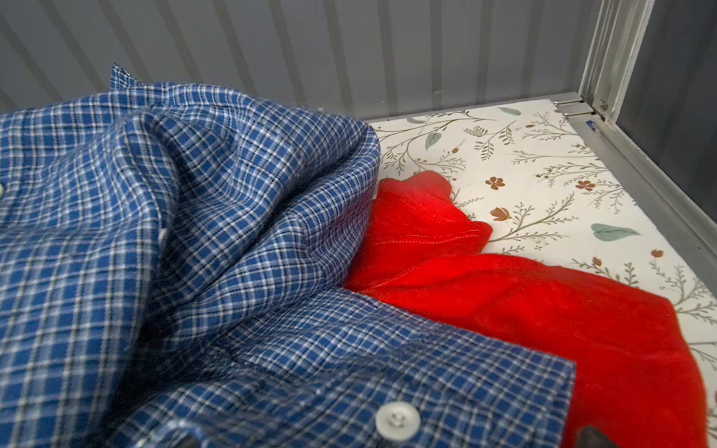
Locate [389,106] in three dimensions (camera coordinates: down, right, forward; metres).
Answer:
(-0.140, 0.042, 0.463)

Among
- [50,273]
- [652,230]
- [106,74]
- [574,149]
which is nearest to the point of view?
[50,273]

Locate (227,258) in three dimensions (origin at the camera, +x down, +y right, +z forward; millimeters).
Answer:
(13, -52, 152)

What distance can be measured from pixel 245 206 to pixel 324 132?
0.189 feet

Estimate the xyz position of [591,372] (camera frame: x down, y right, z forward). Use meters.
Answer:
(0.056, 0.094, 0.132)

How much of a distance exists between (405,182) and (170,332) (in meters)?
0.22

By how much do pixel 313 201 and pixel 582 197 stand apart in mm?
229

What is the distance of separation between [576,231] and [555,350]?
0.14 metres

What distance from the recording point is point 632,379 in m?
0.13

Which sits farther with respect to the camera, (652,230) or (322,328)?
(652,230)

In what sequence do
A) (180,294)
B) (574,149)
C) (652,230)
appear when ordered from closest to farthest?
1. (180,294)
2. (652,230)
3. (574,149)

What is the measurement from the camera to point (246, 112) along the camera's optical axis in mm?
180

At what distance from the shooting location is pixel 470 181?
1.045 feet

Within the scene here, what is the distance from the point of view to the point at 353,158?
213 millimetres

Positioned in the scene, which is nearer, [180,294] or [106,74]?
[180,294]

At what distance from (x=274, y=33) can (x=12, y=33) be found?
0.27m

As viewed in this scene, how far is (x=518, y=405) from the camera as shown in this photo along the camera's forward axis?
0.332ft

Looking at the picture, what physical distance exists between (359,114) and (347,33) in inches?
3.55

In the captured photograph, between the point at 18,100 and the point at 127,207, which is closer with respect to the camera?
the point at 127,207

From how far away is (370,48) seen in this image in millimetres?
422

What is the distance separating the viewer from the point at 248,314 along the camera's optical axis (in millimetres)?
149

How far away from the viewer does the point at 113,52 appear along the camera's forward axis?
437 millimetres

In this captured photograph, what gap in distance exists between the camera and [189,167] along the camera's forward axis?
16.4cm
